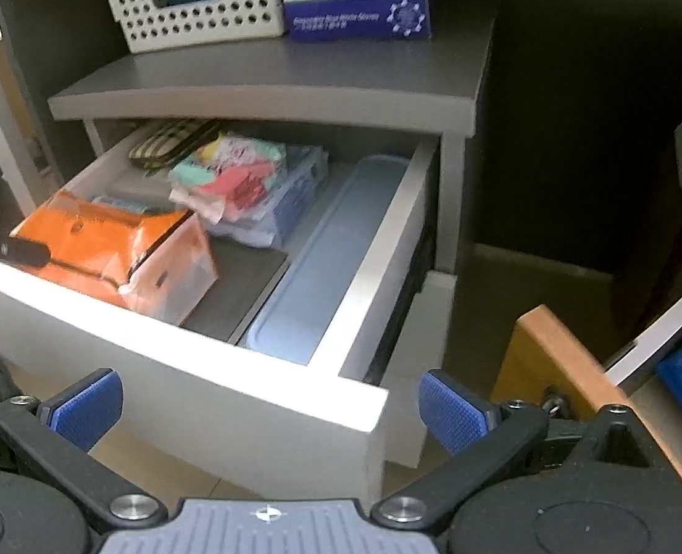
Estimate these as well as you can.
Depth to pixel 285,132, please. Measure in cm. Digits only. -> 42.2
distance from camera to pixel 124,220? Measure in cm. Digits only. -> 29.9
Tell me the distance between the camera and pixel 339,374. Measure in cm. Digits only. -> 22.4
